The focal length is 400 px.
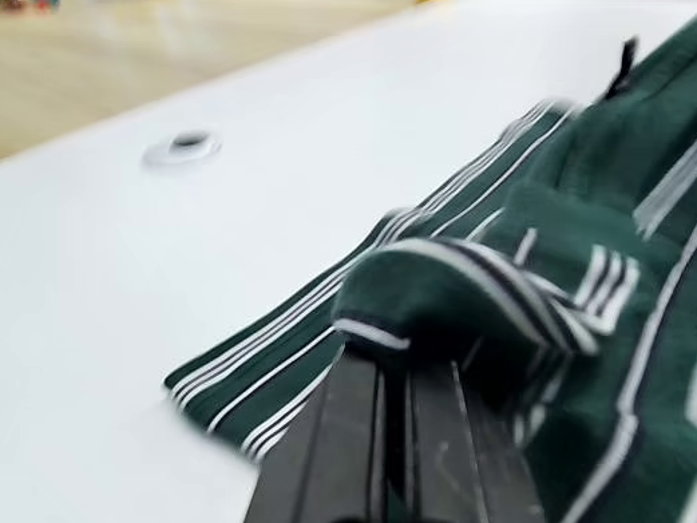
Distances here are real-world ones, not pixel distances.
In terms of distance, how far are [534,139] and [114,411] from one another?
278 mm

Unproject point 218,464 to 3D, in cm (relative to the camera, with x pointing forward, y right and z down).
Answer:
(13.7, -4.4, 7.0)

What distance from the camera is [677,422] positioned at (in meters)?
0.113

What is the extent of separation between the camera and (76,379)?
0.173 metres

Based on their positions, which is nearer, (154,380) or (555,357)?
(555,357)

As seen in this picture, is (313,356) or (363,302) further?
(313,356)

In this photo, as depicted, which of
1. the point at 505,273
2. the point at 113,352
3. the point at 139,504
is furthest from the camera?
the point at 113,352

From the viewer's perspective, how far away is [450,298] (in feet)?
0.235

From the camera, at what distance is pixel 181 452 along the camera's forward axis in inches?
5.58

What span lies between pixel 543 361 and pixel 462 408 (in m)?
0.022

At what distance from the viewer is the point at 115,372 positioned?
6.80 inches

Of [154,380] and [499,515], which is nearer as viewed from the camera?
[499,515]

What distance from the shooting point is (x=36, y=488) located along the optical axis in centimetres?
13.9

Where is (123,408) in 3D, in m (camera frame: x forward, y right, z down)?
(0.159, -0.086, 0.057)

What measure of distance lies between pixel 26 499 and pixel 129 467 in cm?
3.4

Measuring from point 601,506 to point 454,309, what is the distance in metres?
0.072

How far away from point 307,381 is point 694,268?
161 millimetres

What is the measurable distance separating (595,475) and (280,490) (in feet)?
0.300

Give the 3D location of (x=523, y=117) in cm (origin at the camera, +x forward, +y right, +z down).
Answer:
(30.0, 12.9, -10.5)

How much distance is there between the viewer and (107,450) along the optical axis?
0.147 m

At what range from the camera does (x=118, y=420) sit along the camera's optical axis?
155mm

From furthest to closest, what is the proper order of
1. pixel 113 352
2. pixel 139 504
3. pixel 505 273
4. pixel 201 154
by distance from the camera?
pixel 201 154, pixel 113 352, pixel 139 504, pixel 505 273

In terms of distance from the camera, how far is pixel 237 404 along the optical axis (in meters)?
0.150
